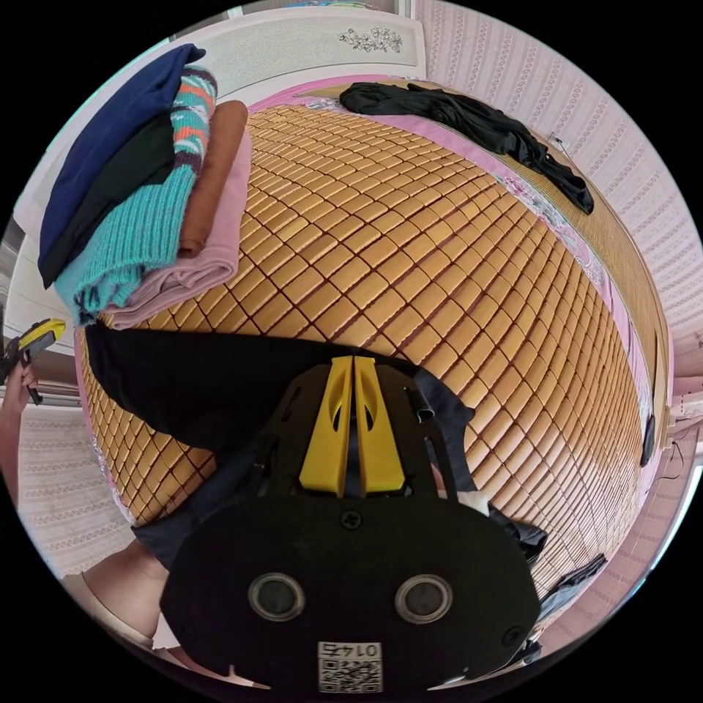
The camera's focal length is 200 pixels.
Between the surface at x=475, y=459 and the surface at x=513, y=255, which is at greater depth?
the surface at x=513, y=255

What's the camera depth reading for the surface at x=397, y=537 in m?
0.039 m

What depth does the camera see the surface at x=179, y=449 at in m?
0.160 m

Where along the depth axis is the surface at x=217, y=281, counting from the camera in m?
0.178 m

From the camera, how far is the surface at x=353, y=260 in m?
0.188 m

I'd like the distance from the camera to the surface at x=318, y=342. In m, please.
0.174 m

